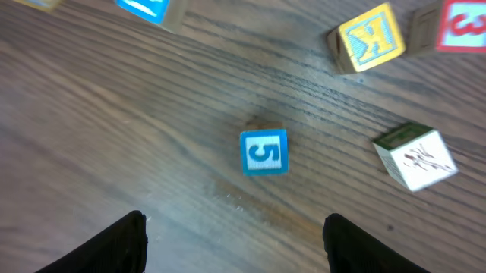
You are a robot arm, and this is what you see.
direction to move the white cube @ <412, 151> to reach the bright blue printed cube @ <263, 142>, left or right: left
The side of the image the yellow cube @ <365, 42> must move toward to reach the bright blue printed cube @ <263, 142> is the left.
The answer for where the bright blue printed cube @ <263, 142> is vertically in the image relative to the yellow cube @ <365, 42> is down.
